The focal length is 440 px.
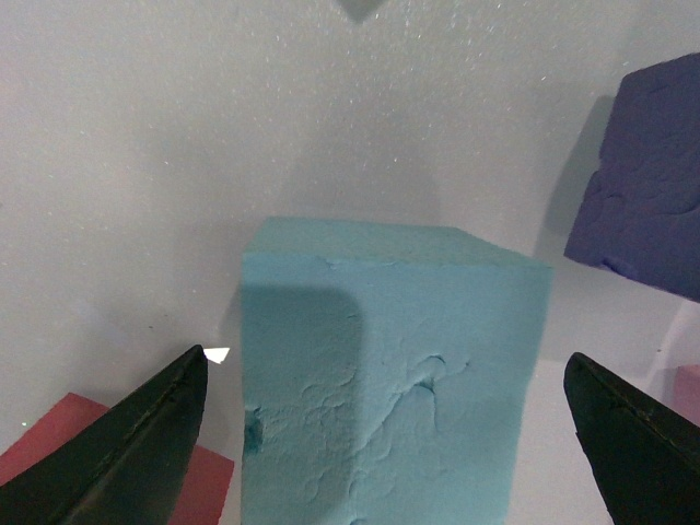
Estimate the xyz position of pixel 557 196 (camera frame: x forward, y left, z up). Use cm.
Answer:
(13.8, -6.6, 2.3)

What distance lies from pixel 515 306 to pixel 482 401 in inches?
0.80

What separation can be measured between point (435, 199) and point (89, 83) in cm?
10.4

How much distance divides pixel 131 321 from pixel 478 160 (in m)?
0.12

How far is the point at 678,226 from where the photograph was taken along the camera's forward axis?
10.4cm

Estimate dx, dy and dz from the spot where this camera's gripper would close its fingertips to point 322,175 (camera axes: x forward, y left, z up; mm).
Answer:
(30, 16, 50)

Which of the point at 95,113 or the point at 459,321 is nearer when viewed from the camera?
the point at 459,321

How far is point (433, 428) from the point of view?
0.09 metres

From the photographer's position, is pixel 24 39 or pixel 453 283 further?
pixel 24 39

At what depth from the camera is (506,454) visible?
8.7cm

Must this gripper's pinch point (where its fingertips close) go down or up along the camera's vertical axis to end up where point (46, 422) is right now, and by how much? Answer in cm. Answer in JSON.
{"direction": "down", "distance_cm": 2.2}

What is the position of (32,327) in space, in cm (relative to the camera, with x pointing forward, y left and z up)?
(13.0, 9.6, -1.8)

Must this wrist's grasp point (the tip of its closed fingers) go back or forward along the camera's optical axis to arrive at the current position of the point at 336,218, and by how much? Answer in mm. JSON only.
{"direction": "forward", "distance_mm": 33}

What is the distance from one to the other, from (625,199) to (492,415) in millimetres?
78

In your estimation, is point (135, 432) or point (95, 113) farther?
point (95, 113)

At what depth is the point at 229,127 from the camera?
124mm

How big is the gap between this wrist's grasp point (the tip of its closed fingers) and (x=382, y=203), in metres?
0.05

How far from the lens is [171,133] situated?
12.3cm

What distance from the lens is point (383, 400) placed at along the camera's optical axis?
3.34 inches

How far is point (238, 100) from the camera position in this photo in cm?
12.3

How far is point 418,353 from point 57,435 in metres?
0.11

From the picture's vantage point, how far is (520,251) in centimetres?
14.1

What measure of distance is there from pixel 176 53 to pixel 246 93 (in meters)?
0.02

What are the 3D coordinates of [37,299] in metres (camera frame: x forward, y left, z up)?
(0.129, 0.093, -0.009)

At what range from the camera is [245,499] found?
0.08 meters
